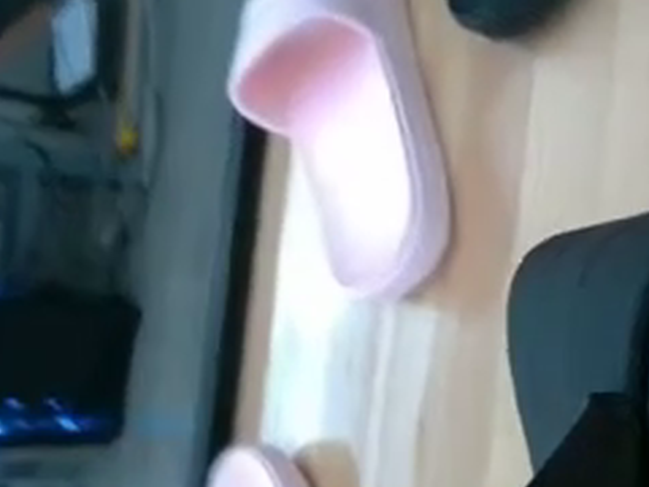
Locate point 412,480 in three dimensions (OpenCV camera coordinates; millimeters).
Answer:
(44, 119, 440)

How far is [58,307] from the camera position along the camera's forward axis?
3.26 m

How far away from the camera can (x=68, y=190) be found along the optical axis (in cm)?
373.3

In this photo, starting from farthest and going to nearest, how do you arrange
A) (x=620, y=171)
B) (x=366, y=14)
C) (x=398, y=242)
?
(x=366, y=14) → (x=398, y=242) → (x=620, y=171)

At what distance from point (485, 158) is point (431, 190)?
3.1 cm

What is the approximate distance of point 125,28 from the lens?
12.025ft

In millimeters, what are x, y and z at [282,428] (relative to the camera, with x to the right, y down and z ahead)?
(-23, 113, 549)

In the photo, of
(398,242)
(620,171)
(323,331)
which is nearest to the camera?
(620,171)

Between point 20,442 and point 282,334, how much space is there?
2.91 metres

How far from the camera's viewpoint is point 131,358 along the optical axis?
335.3 centimetres

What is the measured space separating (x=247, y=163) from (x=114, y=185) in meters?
3.08

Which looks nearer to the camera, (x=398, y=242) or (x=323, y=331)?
(x=398, y=242)

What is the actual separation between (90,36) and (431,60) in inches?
133.58

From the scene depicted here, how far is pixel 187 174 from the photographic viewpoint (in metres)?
3.08

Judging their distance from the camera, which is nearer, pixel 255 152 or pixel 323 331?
pixel 323 331

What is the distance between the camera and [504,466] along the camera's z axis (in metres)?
0.39

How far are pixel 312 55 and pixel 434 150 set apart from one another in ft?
0.28

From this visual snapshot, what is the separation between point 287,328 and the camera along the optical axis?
21.99 inches

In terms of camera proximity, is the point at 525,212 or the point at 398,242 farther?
the point at 398,242

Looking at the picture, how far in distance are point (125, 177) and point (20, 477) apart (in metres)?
1.24

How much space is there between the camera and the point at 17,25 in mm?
4502

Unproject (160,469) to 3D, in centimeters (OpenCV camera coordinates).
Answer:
(-51.6, 74.3, 303.7)

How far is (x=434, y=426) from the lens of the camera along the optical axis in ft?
1.41
